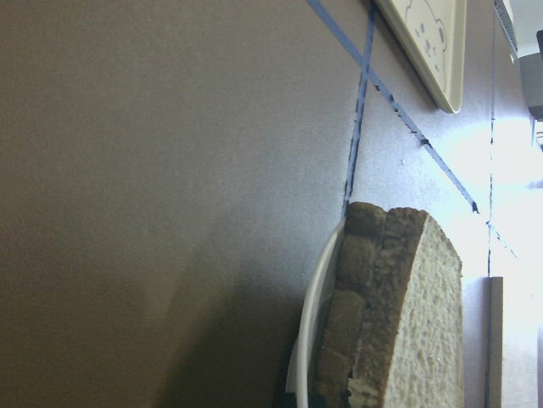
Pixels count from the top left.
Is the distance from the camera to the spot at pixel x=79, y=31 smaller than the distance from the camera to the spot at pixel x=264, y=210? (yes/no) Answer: yes
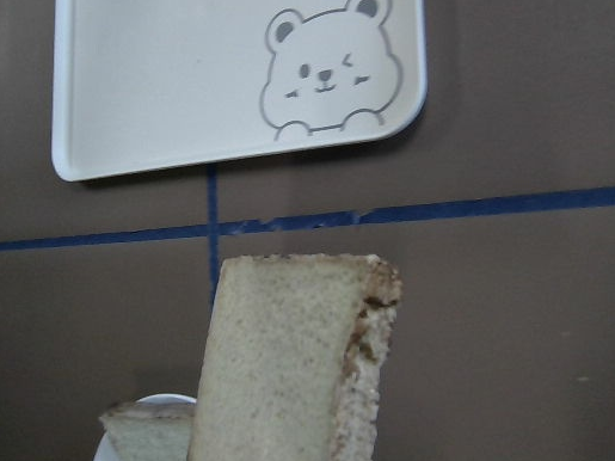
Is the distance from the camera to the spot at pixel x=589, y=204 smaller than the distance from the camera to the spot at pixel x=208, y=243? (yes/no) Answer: yes
